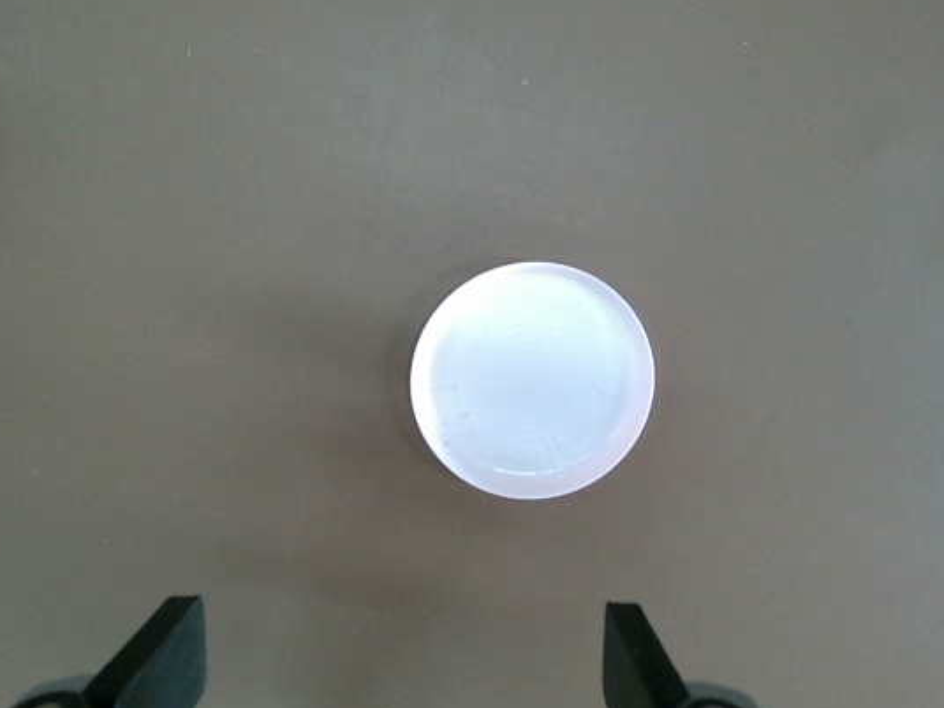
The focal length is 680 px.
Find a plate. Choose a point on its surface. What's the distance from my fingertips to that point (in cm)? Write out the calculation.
Where the fingertips would meet: at (410, 617), depth ≈ 16.4 cm
Plate: at (534, 358), depth ≈ 53.0 cm
Ahead = object depth − fingertip depth = 53.0 − 16.4 = 36.6 cm
Right of the fingertips ≈ 7.2 cm
Down from the fingertips ≈ -6.8 cm
Distance = √(ahead² + right² + down²) = √(36.6² + 7.2² + (-6.8)²) = 37.9 cm
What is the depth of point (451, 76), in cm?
49.0
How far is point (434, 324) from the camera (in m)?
0.517
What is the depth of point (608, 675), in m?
0.142
